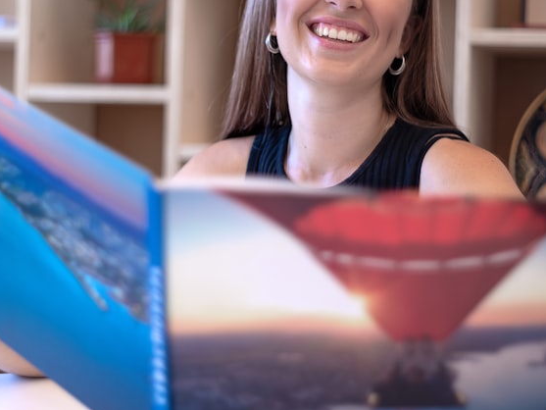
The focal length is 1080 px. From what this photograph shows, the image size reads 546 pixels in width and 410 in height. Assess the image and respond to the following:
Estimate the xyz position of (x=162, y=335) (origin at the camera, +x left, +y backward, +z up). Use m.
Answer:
(0.07, -0.71, -0.09)

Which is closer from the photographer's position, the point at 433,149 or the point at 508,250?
the point at 508,250

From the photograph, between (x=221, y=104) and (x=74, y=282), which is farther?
(x=221, y=104)

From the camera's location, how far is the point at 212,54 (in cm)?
239

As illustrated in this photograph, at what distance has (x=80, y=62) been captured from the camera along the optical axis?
2.56m

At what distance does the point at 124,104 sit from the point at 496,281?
6.81 feet

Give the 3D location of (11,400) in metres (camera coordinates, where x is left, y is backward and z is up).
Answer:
(0.25, -1.04, -0.19)

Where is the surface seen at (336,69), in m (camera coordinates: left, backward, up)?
(-0.09, -1.53, 0.19)

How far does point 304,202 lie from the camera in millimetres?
650

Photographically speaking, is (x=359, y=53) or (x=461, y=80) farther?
(x=461, y=80)

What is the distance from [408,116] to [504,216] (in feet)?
3.29

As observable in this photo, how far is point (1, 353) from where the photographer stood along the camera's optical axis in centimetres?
115

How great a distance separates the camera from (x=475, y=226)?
2.15 feet

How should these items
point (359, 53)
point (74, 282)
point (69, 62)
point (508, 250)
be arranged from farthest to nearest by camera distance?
point (69, 62) → point (359, 53) → point (74, 282) → point (508, 250)

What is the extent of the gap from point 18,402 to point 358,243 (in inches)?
19.9

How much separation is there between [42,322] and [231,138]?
965 mm

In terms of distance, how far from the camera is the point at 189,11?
7.40 ft

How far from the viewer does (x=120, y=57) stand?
239 centimetres

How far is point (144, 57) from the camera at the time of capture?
240cm

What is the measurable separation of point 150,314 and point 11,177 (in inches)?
6.9

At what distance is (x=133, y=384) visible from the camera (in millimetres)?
771

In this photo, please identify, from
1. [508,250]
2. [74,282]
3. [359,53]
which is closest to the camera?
[508,250]

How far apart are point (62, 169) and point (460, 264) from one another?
277mm
